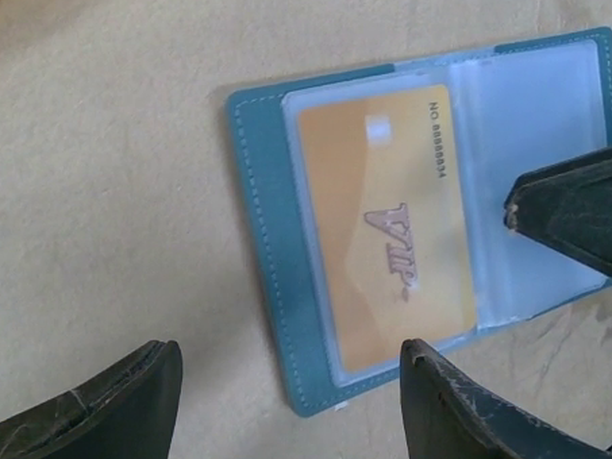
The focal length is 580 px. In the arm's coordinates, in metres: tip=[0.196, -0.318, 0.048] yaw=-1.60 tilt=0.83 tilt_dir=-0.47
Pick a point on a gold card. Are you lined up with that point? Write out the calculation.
Gold card: at (378, 141)
Where the gripper would land if it went straight down: (243, 324)
Offset right in the picture ≈ 0.045 m
Offset up in the picture ≈ 0.057 m
Picture right, in the arm's axes = (cos(yaw), sin(yaw)) = (cos(-1.60), sin(-1.60)) = (-0.029, -1.000)
Picture up, in the arm's axes = (-sin(yaw), cos(yaw)) = (1.000, -0.029)
Move = offset right × picture right + offset up × picture up = 0.045 × (-0.029, -1.000) + 0.057 × (1.000, -0.029) = (0.056, -0.047) m
Goal = tip + move = (0.196, -0.318) + (0.056, -0.047) = (0.252, -0.365) m
Distance to move = √(0.056² + (-0.047)²) = 0.073 m
Lined up (within 0.02 m)? 0.073 ≥ 0.02, so no
